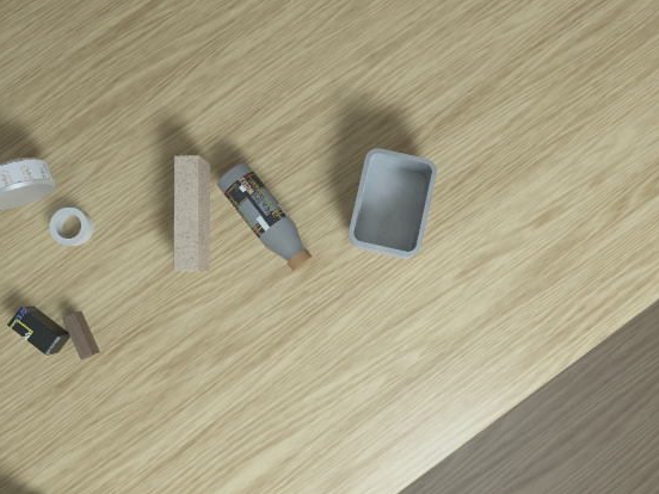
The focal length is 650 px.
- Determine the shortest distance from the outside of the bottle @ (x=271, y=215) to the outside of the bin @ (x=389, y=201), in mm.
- 51 mm
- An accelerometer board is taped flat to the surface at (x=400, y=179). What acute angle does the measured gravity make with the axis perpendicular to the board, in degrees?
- 0 deg
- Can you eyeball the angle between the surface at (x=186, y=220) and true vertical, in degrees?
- 90 deg
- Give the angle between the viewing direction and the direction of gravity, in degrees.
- 4 deg
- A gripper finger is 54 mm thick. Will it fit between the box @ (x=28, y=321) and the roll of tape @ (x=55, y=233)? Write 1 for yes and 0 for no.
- 1
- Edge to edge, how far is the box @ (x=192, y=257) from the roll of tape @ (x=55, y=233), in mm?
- 120 mm
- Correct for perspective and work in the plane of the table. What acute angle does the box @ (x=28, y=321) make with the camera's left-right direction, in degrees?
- 37 deg
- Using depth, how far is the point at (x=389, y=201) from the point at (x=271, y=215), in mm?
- 152 mm
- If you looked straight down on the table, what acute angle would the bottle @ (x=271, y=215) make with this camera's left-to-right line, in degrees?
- 52 deg
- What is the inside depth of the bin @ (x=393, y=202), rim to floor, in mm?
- 76 mm
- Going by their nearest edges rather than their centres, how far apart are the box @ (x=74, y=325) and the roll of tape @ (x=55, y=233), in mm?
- 84 mm
